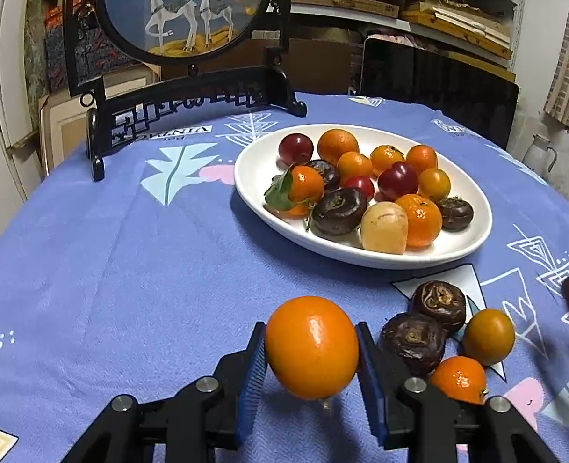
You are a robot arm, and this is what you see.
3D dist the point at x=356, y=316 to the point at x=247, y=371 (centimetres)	11
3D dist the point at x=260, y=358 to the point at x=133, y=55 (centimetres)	45
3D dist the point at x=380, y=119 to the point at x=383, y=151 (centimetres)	30
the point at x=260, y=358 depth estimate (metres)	0.10
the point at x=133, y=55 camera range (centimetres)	33
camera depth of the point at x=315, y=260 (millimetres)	214
